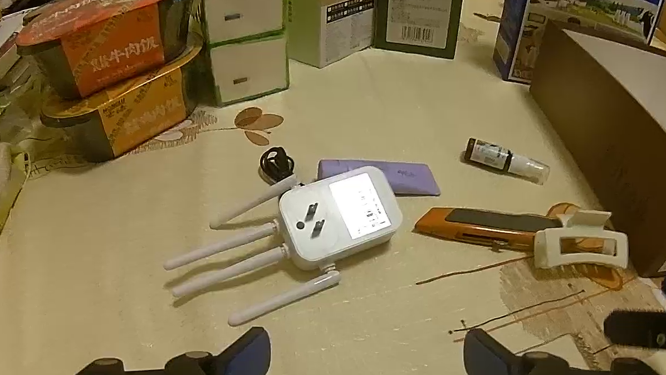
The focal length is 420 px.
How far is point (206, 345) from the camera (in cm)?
26.3
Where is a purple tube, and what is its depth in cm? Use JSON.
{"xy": [410, 173], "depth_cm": 38.0}
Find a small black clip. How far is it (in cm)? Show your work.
Position in the image: (276, 162)
Endpoints: (258, 173), (290, 157)
Apparent size = √((290 − 258)² + (173 − 157)²) = 36 px
Real size ≈ 3.4 cm
Depth = focal length × real size / apparent size = 420 × 3.4 / 36 = 39.7 cm
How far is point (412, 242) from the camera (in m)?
0.337
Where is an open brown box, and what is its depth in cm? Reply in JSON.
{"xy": [652, 170], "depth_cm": 29.8}
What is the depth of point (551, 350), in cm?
27.1
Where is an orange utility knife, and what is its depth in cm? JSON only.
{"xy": [482, 227], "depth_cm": 33.2}
